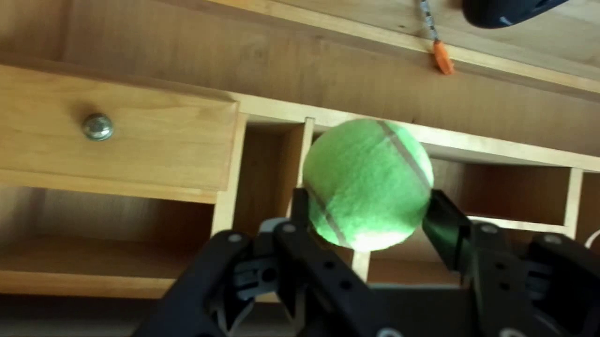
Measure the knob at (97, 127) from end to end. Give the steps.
Actual span: about 2.3 cm
Edges: (97, 113), (97, 141)
Apparent span = 141 - 113 = 28 px
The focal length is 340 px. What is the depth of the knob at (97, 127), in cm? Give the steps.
Distance = focal length * actual span / apparent span = 340 * 2.3 / 28 = 27.9 cm
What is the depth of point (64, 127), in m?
0.280
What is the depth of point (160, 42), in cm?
42.2
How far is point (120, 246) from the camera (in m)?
0.395
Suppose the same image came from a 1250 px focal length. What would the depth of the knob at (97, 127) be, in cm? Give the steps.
Distance = focal length * actual span / apparent span = 1250 * 2.3 / 28 = 102.7 cm
